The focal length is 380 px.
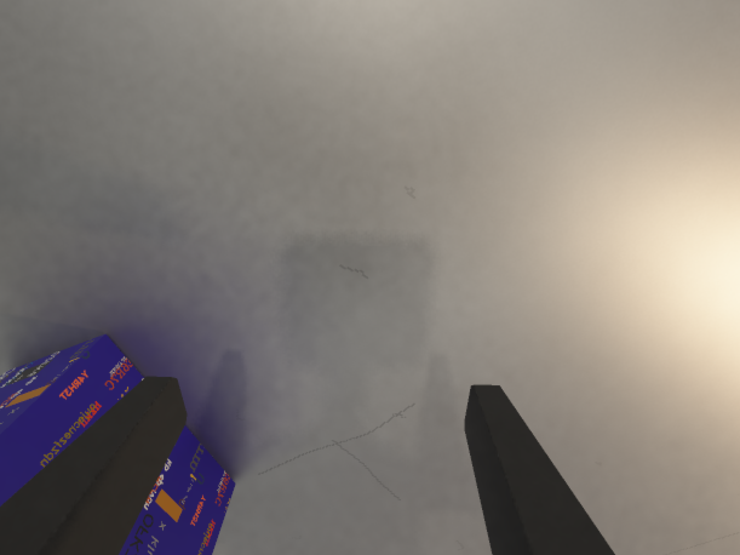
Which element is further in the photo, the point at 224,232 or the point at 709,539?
the point at 709,539

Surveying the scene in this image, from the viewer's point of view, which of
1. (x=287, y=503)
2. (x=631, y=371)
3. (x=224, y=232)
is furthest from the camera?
(x=287, y=503)

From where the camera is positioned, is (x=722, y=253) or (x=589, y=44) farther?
(x=722, y=253)

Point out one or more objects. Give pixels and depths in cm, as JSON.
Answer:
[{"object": "box", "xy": [68, 406], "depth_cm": 10.9}]

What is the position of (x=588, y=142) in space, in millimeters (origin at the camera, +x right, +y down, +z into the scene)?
(58, -36, 101)

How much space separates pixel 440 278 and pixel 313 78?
2.61 inches

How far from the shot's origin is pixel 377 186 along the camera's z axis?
106mm

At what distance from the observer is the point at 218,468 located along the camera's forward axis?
15.7 centimetres

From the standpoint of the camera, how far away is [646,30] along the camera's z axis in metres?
0.089

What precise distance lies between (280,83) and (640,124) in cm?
9.3

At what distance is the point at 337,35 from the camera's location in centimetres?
9.0

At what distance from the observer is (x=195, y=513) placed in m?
0.139

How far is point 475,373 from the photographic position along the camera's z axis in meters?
0.137

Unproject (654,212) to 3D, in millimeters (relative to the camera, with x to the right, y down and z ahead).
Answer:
(82, -19, 110)

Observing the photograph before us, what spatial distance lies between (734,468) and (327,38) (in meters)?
0.224

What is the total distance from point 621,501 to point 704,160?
5.87 inches

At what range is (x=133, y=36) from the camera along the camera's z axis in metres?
0.090

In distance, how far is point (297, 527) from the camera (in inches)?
7.06
